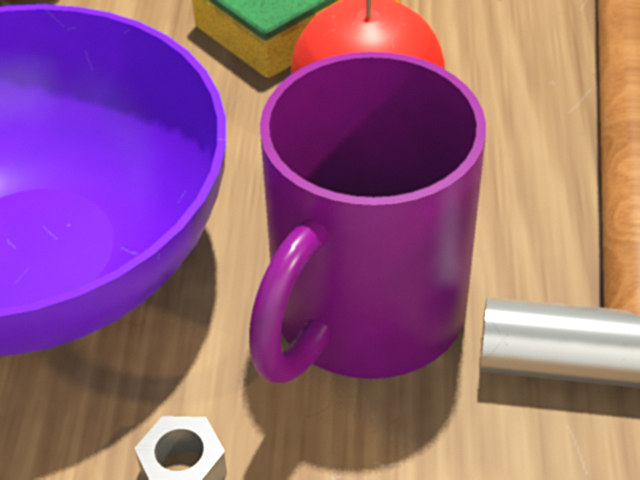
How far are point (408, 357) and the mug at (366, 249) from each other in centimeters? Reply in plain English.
Straight line: 6.2 centimetres.

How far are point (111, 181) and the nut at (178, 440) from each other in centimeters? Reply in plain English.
Straight line: 13.0 centimetres.

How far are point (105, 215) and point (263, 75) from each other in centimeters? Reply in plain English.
Straight line: 10.6 centimetres.

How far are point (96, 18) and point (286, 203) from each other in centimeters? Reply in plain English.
Straight line: 14.7 centimetres.

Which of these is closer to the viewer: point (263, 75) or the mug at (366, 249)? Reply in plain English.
The mug at (366, 249) is closer.

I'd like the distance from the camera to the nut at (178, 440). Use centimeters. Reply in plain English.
40.7 centimetres, roughly.

